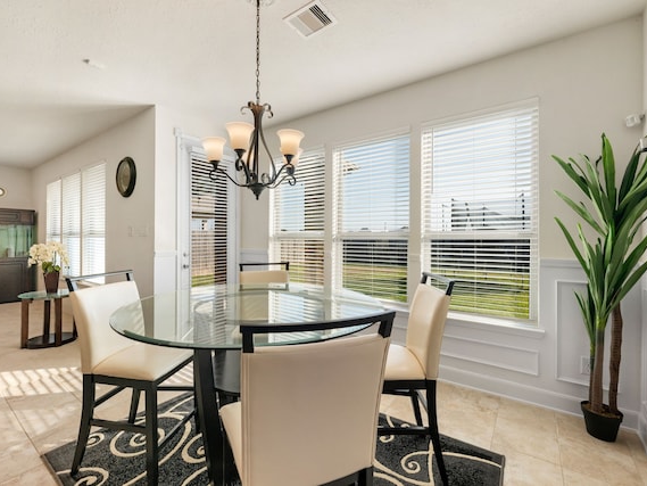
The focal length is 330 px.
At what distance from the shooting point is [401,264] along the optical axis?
317 centimetres

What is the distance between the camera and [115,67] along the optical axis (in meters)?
2.72

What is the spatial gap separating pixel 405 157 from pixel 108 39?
98.6 inches

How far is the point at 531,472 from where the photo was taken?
1.72m

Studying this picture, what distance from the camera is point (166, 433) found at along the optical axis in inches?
78.2

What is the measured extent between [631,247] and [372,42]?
221 cm

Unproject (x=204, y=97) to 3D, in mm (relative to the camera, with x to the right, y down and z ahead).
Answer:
(-1201, -1460, 3309)

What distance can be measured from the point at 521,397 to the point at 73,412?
3178mm

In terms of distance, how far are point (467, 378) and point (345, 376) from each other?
2.17m

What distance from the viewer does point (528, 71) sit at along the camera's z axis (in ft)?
8.21

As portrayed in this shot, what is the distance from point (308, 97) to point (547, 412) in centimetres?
328

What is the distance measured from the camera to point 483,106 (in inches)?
105

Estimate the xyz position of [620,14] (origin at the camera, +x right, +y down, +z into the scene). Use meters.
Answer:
(1.88, -1.45, 2.14)

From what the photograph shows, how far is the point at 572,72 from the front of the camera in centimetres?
235

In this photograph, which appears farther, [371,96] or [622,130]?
[371,96]

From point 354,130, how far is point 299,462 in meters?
3.06

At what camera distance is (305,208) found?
12.7ft

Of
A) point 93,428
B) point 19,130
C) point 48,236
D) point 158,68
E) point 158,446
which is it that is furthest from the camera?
point 48,236

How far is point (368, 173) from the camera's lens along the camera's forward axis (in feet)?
11.0

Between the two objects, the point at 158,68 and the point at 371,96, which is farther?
the point at 371,96

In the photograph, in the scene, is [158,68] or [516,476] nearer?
[516,476]

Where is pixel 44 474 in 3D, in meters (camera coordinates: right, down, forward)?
(-1.39, 1.15, 1.63)

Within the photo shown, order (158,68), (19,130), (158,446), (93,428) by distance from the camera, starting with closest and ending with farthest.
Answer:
(158,446), (93,428), (158,68), (19,130)
